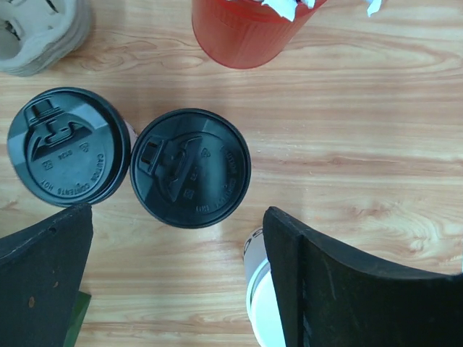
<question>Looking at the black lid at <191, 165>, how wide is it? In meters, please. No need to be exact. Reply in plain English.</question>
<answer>Width-wise, the black lid at <191, 165> comes in at 0.08 meters.</answer>
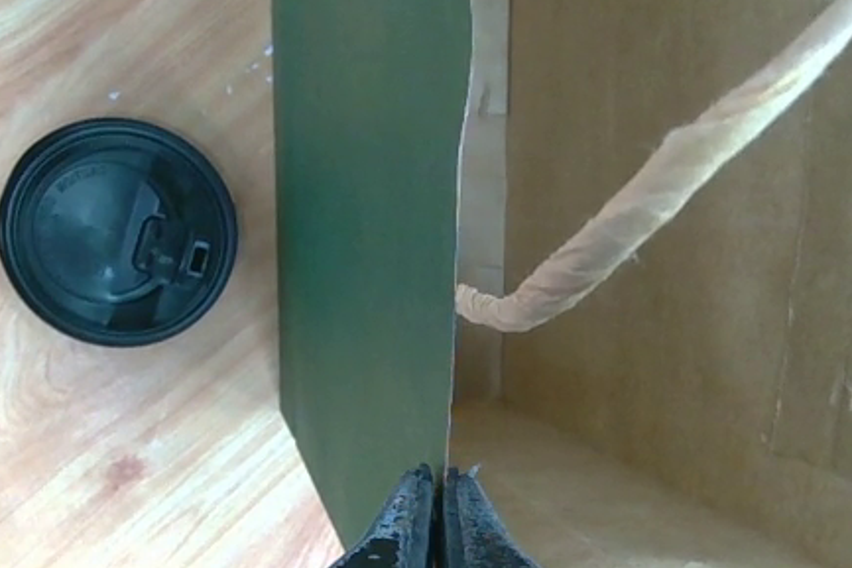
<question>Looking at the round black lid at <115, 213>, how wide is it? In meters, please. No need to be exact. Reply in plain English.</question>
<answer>Width-wise, the round black lid at <115, 213> comes in at 0.09 meters.</answer>
